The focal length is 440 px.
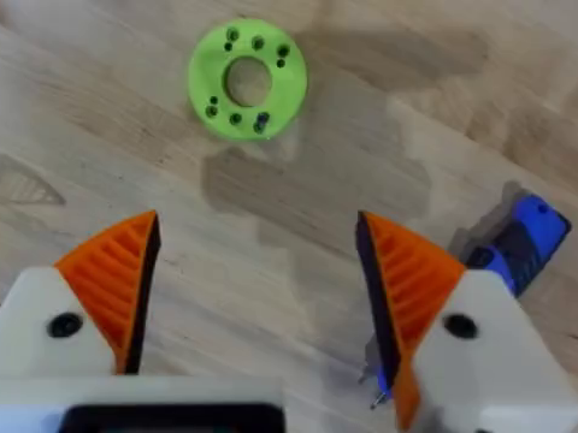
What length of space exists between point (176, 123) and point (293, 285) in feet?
0.567

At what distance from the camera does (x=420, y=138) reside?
0.360m

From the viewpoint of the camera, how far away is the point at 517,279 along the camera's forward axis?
0.357 m

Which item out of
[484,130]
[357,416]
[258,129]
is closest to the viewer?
[258,129]

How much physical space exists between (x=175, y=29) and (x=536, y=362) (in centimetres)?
32.0

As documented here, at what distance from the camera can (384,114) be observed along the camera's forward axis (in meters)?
0.353

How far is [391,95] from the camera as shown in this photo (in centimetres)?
35.0

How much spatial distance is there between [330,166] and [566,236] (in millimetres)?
208

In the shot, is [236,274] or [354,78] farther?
[236,274]

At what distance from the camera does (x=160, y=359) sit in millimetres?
415

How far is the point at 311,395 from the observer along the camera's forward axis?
16.97 inches

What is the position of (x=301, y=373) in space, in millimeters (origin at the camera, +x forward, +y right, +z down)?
(423, 11, 149)

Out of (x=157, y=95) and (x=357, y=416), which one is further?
(x=357, y=416)

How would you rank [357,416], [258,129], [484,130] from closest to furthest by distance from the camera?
[258,129], [484,130], [357,416]

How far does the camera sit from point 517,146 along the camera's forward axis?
0.364 m

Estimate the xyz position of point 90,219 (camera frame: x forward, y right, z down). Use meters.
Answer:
(0.372, -0.172, 0.003)

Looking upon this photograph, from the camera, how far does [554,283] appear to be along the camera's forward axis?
40.1 centimetres

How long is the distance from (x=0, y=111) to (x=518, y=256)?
16.85 inches

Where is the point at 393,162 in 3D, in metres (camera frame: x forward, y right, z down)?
(0.365, 0.084, -0.044)

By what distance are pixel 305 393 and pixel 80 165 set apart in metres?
0.296

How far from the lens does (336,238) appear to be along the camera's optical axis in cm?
38.3

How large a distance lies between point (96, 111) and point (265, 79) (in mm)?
139
